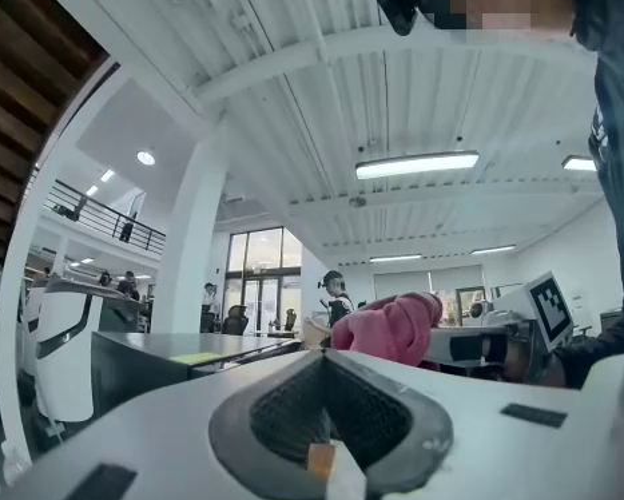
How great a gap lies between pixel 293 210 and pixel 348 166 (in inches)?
44.16

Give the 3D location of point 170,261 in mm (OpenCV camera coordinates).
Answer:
(-918, 73, 1168)

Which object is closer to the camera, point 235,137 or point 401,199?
point 235,137

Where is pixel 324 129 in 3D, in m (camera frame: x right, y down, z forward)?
(0.108, -1.155, 1.763)

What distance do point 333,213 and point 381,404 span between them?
292.0 cm

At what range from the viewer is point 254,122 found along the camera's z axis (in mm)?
1684

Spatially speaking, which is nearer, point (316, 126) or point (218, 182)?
point (218, 182)

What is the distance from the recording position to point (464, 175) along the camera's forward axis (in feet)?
7.11

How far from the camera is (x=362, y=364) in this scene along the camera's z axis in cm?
8.9

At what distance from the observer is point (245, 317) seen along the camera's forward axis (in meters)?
2.54

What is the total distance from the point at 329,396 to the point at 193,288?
1.36 meters

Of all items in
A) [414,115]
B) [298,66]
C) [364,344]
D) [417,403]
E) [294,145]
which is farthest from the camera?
[294,145]

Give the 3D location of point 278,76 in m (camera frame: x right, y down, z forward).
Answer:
(-0.267, -1.331, 1.272)

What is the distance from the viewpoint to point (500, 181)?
213.1cm

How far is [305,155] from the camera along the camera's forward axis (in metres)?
2.11

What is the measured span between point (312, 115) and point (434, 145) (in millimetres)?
1312

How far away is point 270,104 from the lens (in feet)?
4.97

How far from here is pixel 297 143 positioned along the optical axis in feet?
6.39

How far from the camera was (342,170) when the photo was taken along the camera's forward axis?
2327mm

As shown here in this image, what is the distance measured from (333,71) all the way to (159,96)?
51.08 inches

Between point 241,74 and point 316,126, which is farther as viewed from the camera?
point 316,126

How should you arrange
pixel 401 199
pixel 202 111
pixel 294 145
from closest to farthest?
pixel 202 111, pixel 294 145, pixel 401 199

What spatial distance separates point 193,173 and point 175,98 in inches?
23.00
